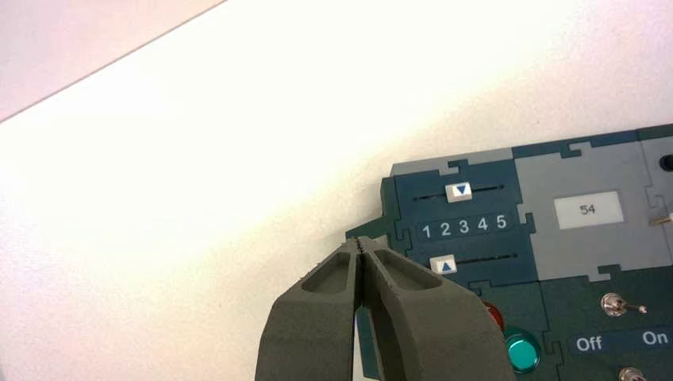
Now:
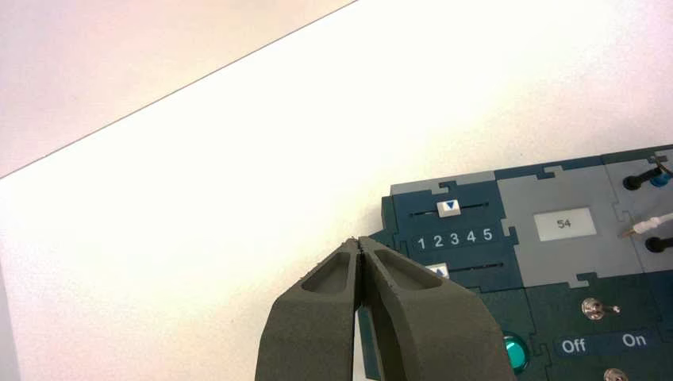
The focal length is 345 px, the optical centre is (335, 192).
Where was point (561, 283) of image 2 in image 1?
[580, 276]
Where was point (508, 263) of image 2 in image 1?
[522, 254]
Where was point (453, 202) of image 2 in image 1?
[464, 186]
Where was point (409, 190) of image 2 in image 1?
[413, 169]
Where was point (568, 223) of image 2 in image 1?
[593, 209]
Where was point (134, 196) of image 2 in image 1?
[107, 171]
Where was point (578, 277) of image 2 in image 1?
[600, 270]
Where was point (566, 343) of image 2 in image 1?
[581, 341]
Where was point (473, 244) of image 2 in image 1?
[484, 232]
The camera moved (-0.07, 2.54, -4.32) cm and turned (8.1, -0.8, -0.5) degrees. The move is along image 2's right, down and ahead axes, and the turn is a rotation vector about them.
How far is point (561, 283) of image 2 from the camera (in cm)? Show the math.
Match in image 1: (580, 276)
Lens distortion: small
Without the rotation = (580, 276) rotated by (-8.1, 0.8, 0.5) degrees = (598, 333)
Parallax in y = 333 - 283 = 50 px
Pixels from centre = 333 - 192 = 141 px
Depth = (focal length × move down - pixels from centre × move ahead) / parallax = (345 × 2.54 - 141 × (-4.32)) / 50 = (876.3 - (-609.12)) / 50 = 1485.42 / 50 = 29.7 cm
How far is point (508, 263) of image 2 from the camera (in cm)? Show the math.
Match in image 1: (522, 254)
Lens distortion: small
Without the rotation = (522, 254) rotated by (-8.1, 0.8, 0.5) degrees = (535, 308)
Parallax in y = 308 - 263 = 45 px
Pixels from centre = 308 - 192 = 116 px
Depth = (focal length × move down - pixels from centre × move ahead) / parallax = (345 × 2.54 - 116 × (-4.32)) / 45 = (876.3 - (-501.12)) / 45 = 1377.42 / 45 = 30.6 cm
